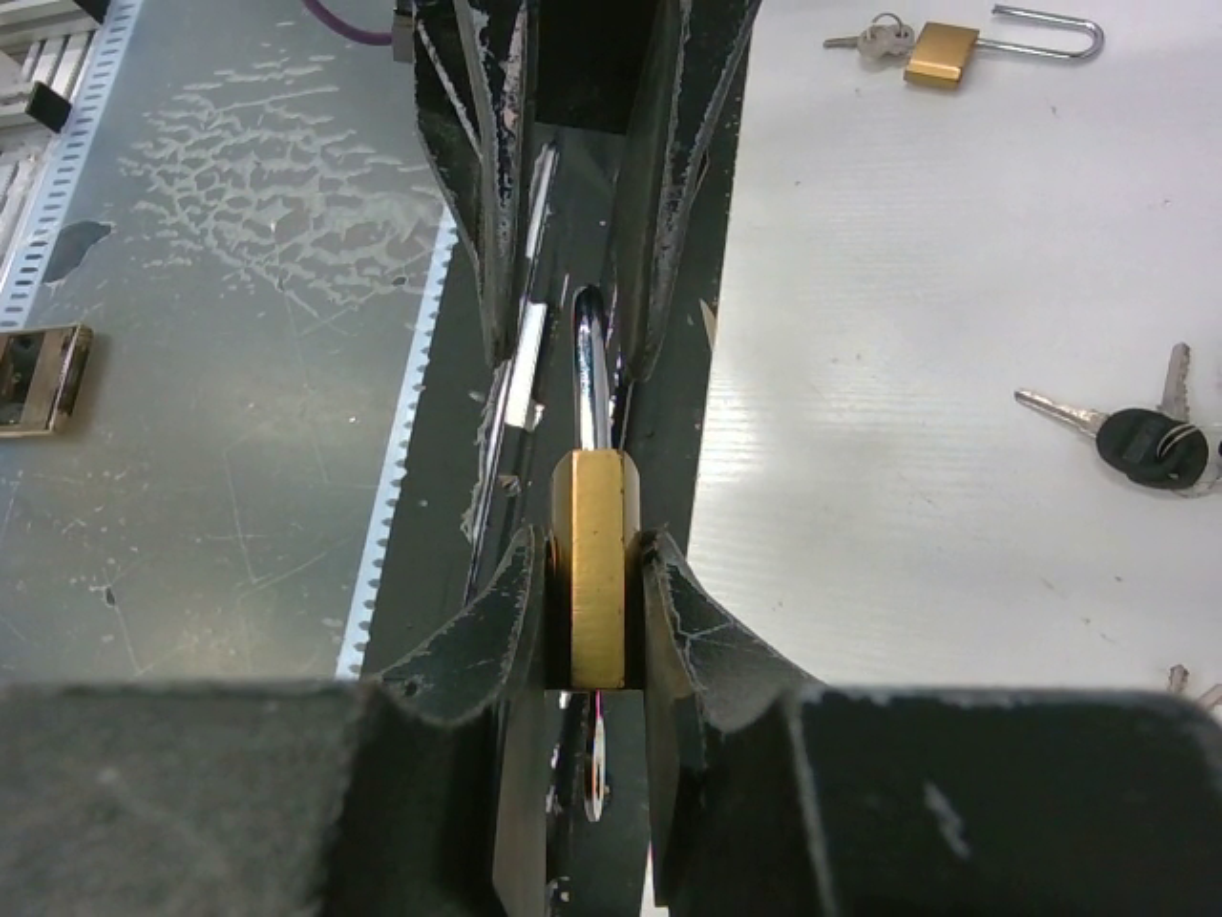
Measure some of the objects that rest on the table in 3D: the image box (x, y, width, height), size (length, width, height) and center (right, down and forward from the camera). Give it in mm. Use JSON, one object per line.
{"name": "key with black head", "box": [1016, 344, 195, 147], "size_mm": [67, 53, 18], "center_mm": [205, -10, 292]}

